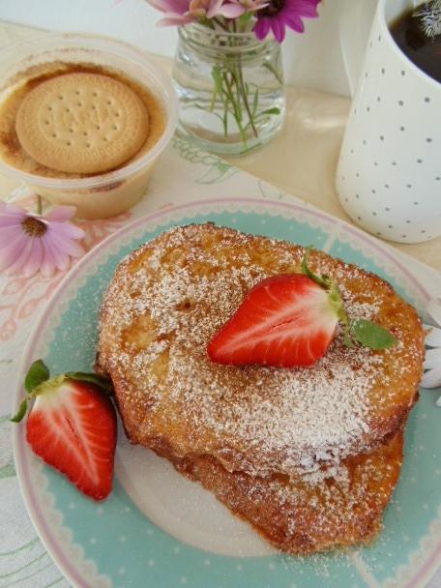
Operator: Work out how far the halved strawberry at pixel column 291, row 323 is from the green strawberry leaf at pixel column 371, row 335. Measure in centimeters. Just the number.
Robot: 3.3
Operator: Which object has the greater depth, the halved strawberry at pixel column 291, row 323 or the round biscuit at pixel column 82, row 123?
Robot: round biscuit
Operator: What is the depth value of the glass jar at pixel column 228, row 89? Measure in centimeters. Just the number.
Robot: 44.3
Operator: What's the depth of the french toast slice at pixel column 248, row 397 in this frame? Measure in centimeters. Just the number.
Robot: 36.0
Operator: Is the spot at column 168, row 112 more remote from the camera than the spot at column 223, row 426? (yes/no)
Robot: Yes
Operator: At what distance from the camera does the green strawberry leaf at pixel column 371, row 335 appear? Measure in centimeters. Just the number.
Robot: 36.3
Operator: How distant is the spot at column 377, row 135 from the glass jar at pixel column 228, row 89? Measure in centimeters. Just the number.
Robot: 8.2
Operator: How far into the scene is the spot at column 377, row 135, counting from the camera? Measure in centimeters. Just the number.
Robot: 39.9
